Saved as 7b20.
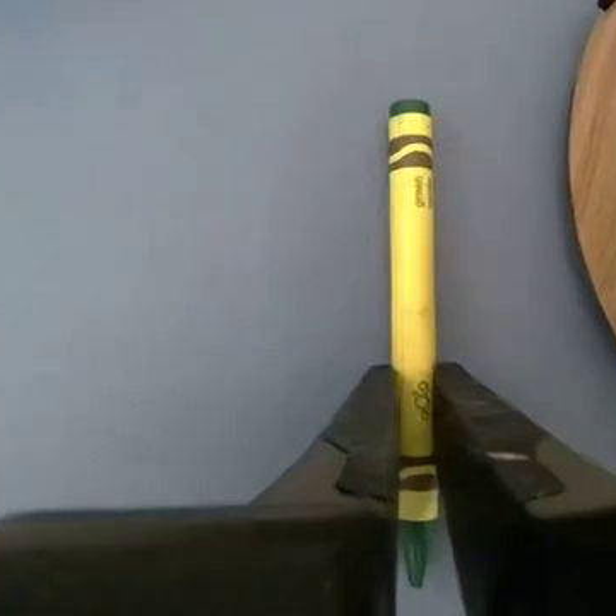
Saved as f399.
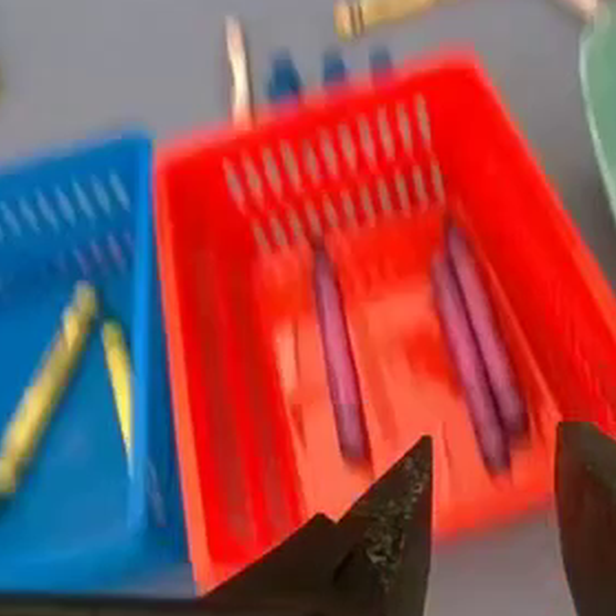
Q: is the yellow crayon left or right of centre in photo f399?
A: left
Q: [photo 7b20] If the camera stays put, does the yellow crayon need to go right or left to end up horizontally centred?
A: left
